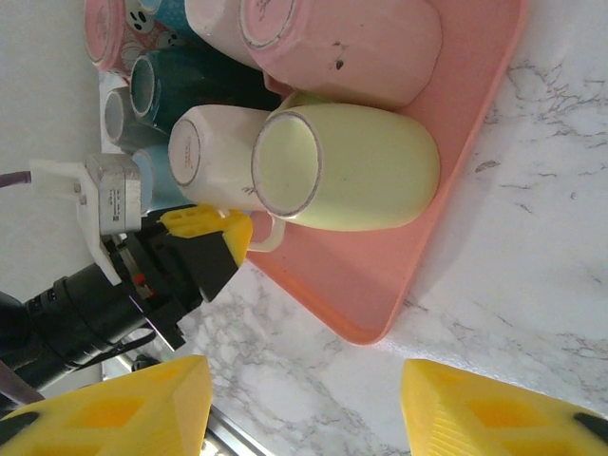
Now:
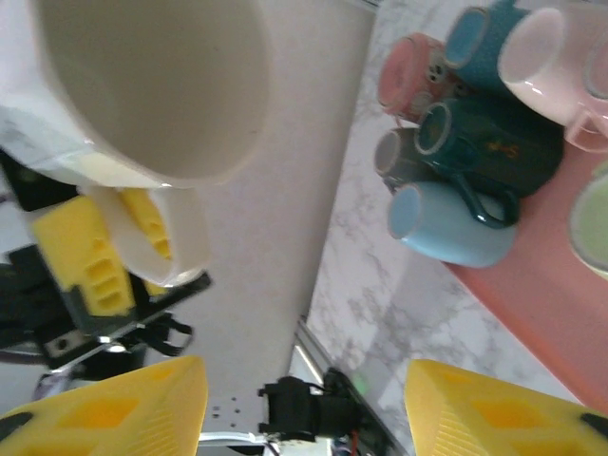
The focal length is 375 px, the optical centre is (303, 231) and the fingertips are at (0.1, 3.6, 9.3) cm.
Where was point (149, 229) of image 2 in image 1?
out of view
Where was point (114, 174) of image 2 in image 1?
out of view
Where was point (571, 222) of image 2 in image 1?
[254, 174]
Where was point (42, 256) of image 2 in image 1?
out of view
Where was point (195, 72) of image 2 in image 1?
out of view
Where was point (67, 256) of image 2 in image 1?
out of view
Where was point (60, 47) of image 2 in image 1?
out of view
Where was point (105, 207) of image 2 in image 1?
out of view
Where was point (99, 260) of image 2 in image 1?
out of view
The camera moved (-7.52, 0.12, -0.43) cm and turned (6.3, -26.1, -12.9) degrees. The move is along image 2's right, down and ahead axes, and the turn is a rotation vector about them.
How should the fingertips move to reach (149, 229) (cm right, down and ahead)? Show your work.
Same point in image 1: out of view, so can't triangulate
Depth ~ 15.8 cm
Right of the camera = (x - centre x) * depth / focal length = (149 - 303) * 15.8 / 375 = -6.5 cm
Down from the camera = (y - centre y) * depth / focal length = (229 - 231) * 15.8 / 375 = -0.1 cm
From the fingertips = (right, down, depth) - fingertips = (-6.5, -0.1, 15.8) - (0.1, 3.6, 9.3) = (-6.6, -3.7, 6.5) cm
Between the fingers? no
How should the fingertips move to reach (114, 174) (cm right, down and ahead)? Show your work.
Same point in image 1: out of view, so can't triangulate
Depth ~ 11.6 cm
Right of the camera = (x - centre x) * depth / focal length = (114 - 303) * 11.6 / 375 = -5.8 cm
Down from the camera = (y - centre y) * depth / focal length = (174 - 231) * 11.6 / 375 = -1.8 cm
From the fingertips = (right, down, depth) - fingertips = (-5.8, -1.8, 11.6) - (0.1, 3.6, 9.3) = (-5.9, -5.4, 2.3) cm
Between the fingers? no
